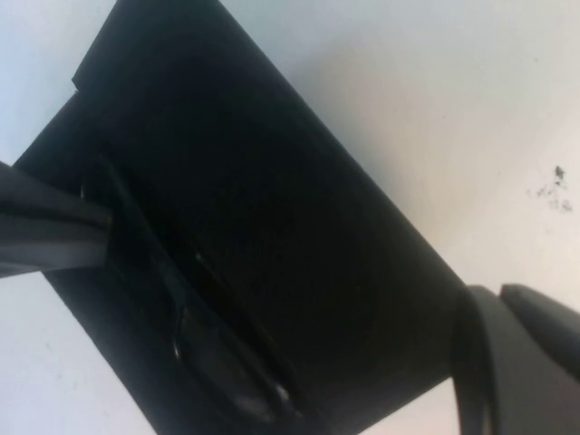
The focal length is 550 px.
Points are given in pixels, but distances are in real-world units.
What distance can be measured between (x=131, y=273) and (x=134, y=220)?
2.1 cm

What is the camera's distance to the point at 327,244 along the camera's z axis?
187 millimetres

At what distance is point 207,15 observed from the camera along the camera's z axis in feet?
0.640

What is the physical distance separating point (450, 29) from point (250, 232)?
0.373ft

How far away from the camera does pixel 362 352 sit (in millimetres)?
187

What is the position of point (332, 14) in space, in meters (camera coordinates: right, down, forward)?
(0.018, -0.090, 0.232)

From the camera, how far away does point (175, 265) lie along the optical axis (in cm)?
21.2

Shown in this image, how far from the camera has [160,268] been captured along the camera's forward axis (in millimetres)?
215

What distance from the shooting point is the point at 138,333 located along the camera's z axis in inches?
8.69

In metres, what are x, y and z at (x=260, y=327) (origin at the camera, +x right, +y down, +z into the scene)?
(-0.010, 0.036, 0.200)

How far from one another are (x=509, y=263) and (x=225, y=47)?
136 mm

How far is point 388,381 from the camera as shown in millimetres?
185

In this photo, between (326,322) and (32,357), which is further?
(32,357)

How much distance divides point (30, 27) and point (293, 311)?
0.207 m

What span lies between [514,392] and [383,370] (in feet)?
0.368

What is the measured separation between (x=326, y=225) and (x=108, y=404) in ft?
0.513

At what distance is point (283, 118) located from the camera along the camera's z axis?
0.620 ft

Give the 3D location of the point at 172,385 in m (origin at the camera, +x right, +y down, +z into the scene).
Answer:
(-0.045, 0.061, 0.217)

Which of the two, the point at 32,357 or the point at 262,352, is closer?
the point at 262,352

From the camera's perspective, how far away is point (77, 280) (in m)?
0.229
